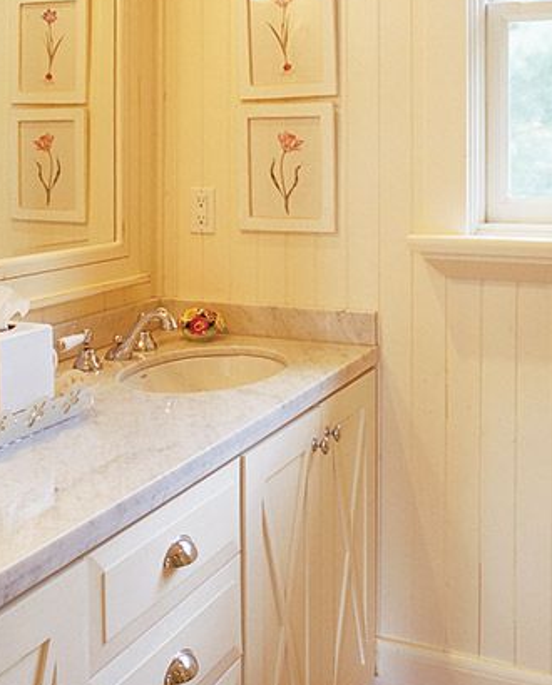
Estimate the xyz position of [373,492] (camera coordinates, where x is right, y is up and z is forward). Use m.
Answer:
(0.23, -0.35, 2.38)

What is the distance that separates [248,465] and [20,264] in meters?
0.68

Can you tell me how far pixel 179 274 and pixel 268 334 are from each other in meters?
0.30

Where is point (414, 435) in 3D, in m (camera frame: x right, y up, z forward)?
(0.32, -0.21, 2.35)

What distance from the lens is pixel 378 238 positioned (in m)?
2.31

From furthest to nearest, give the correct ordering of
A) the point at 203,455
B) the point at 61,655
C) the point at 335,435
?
the point at 335,435, the point at 203,455, the point at 61,655

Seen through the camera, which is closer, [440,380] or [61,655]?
[61,655]

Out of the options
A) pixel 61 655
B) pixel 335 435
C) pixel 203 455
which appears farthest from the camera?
pixel 335 435

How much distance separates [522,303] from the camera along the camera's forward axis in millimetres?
2195

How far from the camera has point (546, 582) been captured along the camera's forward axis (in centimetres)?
228

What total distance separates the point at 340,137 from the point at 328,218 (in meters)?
0.19

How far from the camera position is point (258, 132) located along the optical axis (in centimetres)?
237

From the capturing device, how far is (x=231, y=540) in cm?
165

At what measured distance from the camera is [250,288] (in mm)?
2463

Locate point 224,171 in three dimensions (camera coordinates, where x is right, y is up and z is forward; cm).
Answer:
(-13, 43, 244)

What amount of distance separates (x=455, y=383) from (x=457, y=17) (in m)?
0.83

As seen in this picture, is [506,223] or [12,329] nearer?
[12,329]

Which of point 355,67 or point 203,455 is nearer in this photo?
point 203,455

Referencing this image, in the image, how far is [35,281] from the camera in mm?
2066

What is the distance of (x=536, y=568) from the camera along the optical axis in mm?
2288

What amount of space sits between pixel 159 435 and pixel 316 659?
2.32 feet

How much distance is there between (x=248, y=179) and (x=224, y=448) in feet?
3.27

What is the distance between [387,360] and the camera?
7.71ft
